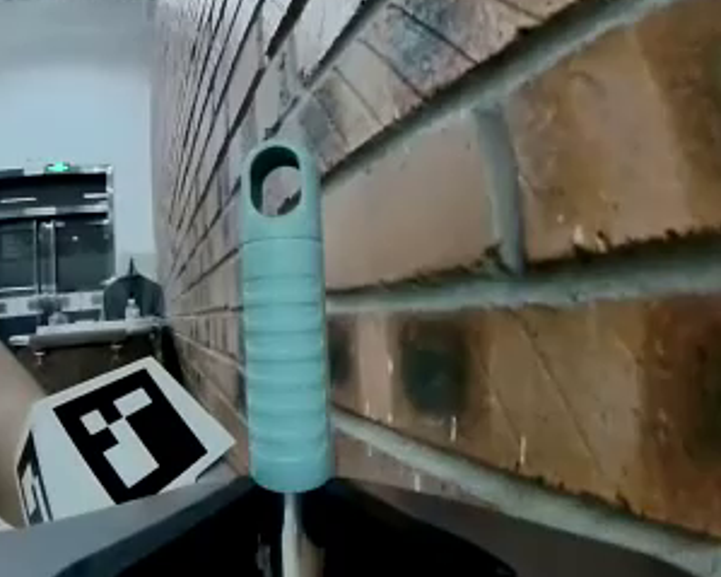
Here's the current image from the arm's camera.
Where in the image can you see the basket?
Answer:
I'd need a view that shows the basket, and this one doesn't.
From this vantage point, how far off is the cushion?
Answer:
I can't tell, because I don't see any cushion.
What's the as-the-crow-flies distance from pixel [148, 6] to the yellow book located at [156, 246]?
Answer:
I can't answer that: there isn't a yellow book in the photo.
